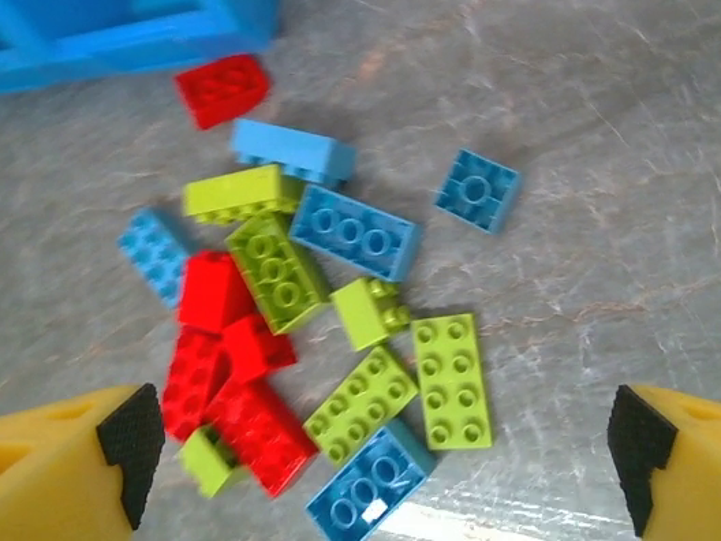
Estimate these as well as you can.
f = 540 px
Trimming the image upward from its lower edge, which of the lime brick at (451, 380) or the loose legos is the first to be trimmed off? The lime brick
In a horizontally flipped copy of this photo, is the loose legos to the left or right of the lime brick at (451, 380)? Right
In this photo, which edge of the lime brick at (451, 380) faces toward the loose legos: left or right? Left
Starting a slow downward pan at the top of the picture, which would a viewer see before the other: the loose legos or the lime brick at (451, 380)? The loose legos
